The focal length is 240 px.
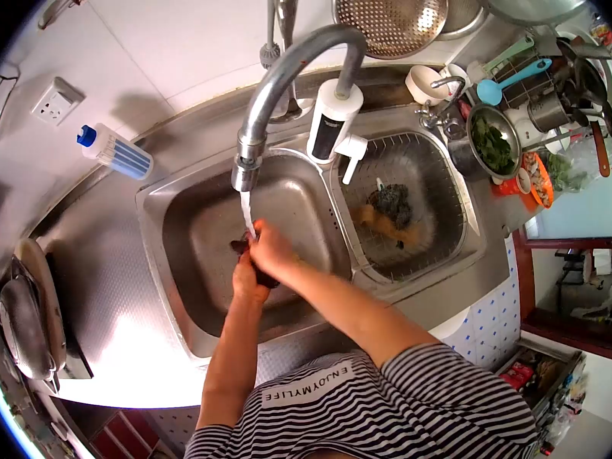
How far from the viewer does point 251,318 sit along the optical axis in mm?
372

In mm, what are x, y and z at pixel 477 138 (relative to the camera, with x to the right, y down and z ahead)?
(379, -211, 394)

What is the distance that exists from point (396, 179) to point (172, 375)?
0.748 meters

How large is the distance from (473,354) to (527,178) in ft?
4.815

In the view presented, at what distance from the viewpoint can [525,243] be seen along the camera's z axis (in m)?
1.404

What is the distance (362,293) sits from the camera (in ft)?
1.110

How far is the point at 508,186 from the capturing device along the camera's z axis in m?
0.468

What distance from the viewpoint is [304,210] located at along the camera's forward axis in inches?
24.16

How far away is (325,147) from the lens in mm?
390

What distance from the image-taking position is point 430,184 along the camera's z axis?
563 mm

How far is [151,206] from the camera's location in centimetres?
42.2

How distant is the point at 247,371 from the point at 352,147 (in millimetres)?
408

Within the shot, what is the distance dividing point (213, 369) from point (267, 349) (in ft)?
0.447

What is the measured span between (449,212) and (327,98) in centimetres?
44.8

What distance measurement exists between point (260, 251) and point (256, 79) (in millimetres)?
345

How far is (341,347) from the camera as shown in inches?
17.20

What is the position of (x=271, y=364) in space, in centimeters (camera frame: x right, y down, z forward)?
(-7.2, 27.1, 41.5)

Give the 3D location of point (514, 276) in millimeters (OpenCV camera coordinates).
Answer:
(1692, 363, 1322)
